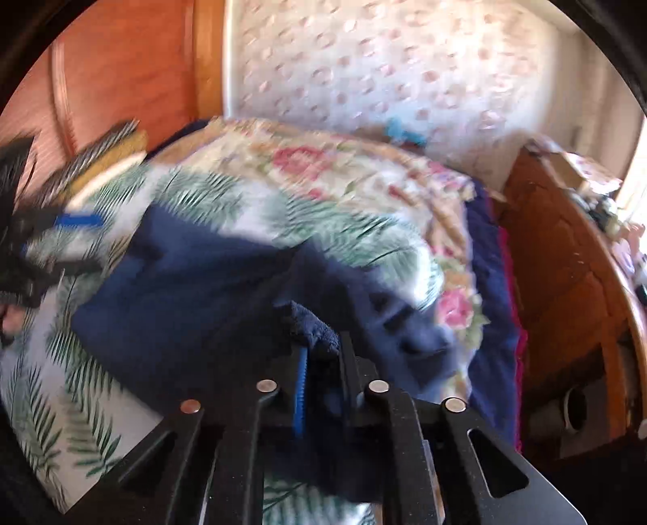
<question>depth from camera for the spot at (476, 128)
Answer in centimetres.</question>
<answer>Approximately 127.6 centimetres.</answer>
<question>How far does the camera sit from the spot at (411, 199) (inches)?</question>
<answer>About 31.4 inches from the camera.</answer>
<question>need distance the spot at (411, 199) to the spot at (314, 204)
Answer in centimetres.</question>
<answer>Somewhere around 65.0 centimetres.</answer>
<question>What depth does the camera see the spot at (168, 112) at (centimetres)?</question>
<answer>84.5 centimetres from the camera.</answer>
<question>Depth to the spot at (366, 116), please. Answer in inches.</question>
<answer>About 61.5 inches from the camera.</answer>
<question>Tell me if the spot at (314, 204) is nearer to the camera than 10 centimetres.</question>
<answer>No</answer>
